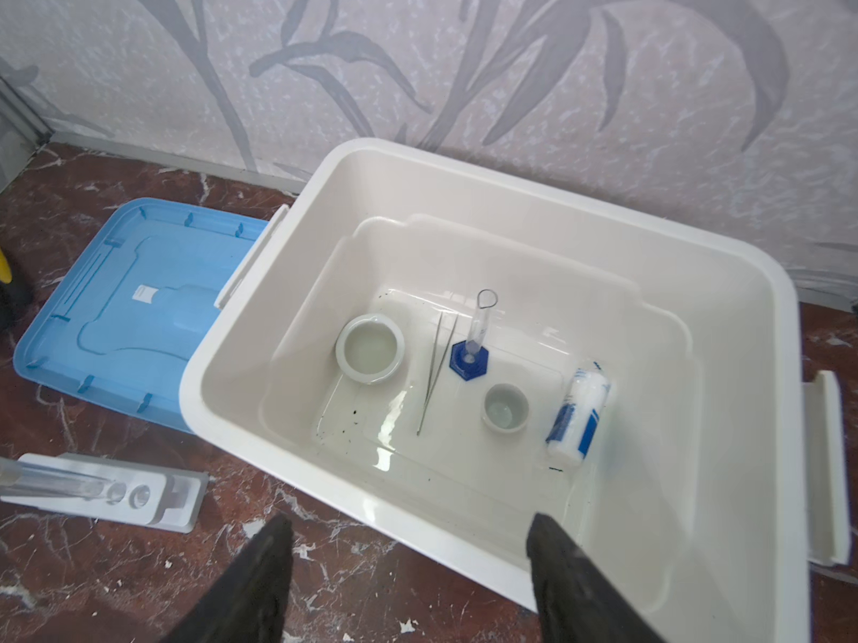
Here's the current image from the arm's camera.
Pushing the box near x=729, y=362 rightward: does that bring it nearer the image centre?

no

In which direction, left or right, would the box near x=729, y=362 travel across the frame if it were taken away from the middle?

right

